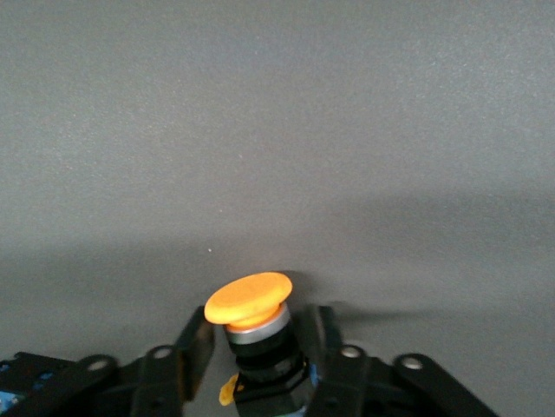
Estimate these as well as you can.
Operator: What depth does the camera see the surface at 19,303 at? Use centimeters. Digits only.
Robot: 17.6
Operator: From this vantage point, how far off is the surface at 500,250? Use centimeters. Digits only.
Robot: 15.3
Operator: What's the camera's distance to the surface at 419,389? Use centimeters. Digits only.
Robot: 9.5
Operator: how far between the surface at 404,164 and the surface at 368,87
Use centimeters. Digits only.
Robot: 3.9
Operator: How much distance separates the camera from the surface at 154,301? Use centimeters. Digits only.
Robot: 17.0
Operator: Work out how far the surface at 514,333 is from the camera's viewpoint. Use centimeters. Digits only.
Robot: 15.6
